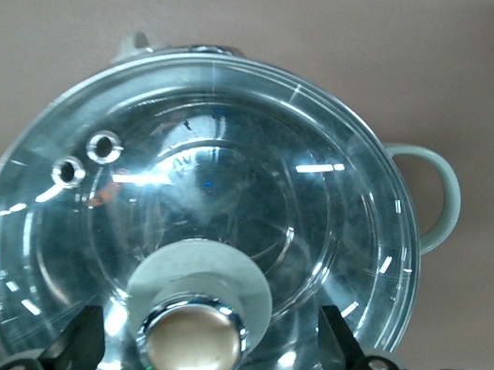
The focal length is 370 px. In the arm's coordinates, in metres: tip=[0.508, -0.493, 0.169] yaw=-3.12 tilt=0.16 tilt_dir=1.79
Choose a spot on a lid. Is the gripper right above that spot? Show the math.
Lid: at (182, 144)
Where the gripper would land: (212, 313)
Gap right in the image ≈ -0.015 m
Gap up in the image ≈ 0.069 m
Image right, in the arm's axes = (cos(yaw), sin(yaw)) = (cos(-3.12), sin(-3.12)) = (-1.000, -0.022)
Image up, in the arm's axes = (-sin(yaw), cos(yaw)) = (0.022, -1.000)
Move = gap right * image right + gap up * image up = -0.015 * (-1.000, -0.022) + 0.069 * (0.022, -1.000) = (0.017, -0.069) m
Target = tip + move = (0.508, -0.493) + (0.017, -0.069) = (0.525, -0.562) m
Distance to move = sqrt(0.017^2 + (-0.069)^2) = 0.071 m
Lined up (within 0.02 m)? 0.071 >= 0.02, so no
